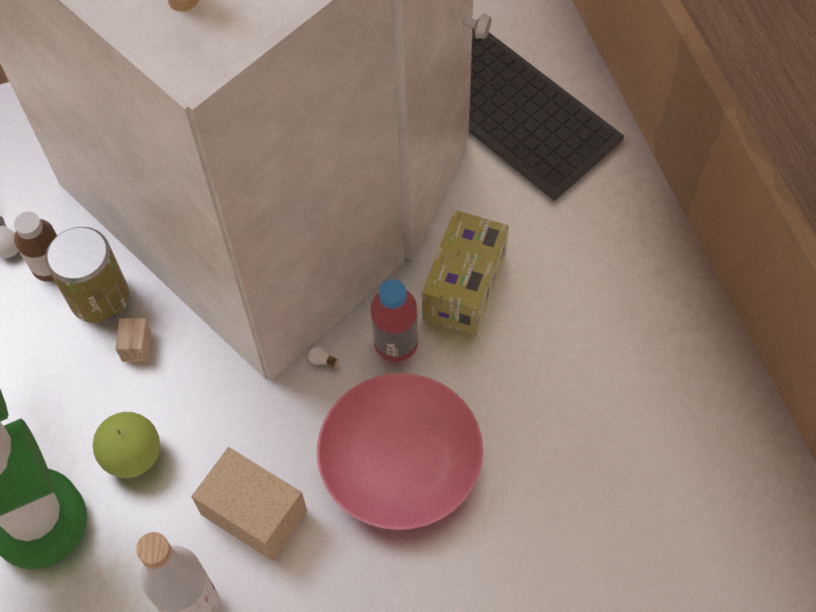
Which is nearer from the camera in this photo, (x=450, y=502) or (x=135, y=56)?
(x=135, y=56)

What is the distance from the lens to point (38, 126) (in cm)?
148.2

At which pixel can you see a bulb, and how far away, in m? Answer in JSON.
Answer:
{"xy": [322, 357], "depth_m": 1.489}

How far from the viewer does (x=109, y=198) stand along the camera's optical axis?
4.787 ft

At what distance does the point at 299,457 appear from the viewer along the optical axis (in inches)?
57.14

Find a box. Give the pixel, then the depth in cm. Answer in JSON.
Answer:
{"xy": [464, 272], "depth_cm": 147.5}

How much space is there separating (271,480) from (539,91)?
0.634 m

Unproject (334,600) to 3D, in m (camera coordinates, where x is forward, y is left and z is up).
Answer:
(1.375, 0.079, -0.317)

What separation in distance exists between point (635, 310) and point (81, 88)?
0.693 m

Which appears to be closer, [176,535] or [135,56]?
[135,56]

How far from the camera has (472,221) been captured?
1.507m

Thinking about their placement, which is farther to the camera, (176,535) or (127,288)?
(127,288)

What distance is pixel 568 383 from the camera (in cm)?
148.6

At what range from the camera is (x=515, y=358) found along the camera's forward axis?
1.502 m

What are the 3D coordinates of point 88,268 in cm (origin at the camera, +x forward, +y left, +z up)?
(144.4, 36.2, 4.2)

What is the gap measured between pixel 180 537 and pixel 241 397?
6.97 inches

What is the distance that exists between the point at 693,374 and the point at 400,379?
13.50 inches

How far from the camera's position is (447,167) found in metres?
1.577

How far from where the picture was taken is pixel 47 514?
1358 mm
